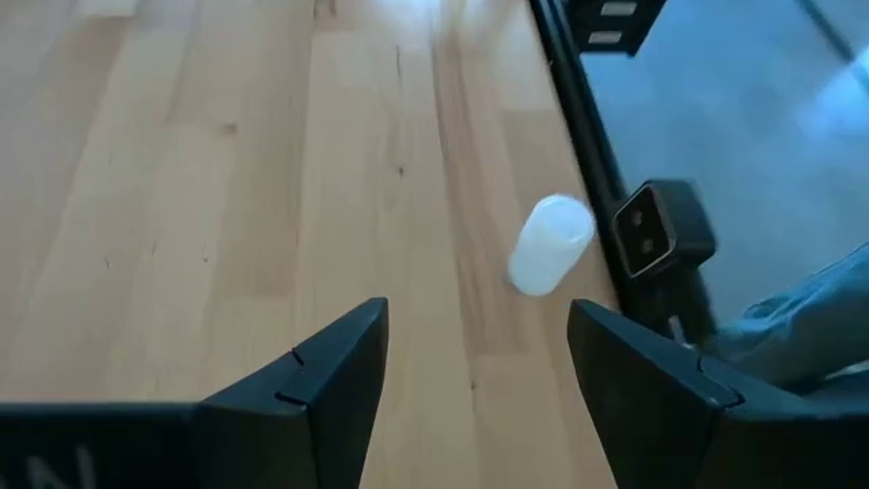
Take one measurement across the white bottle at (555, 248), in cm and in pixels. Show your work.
True size: about 3.1 cm
Edge pixels: (522, 229), (576, 261)
Size in the image = sqrt((576 - 522)^2 + (261 - 229)^2) = 63 px
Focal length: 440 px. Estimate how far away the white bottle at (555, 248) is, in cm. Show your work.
Distance = focal length * true size / size in the image = 440 * 3.1 / 63 = 21.7 cm
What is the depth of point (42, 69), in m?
0.317
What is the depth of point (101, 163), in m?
0.283
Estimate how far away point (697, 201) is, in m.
0.235
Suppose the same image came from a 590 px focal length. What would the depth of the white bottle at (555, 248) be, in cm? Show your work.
Distance = focal length * true size / size in the image = 590 * 3.1 / 63 = 29.0 cm
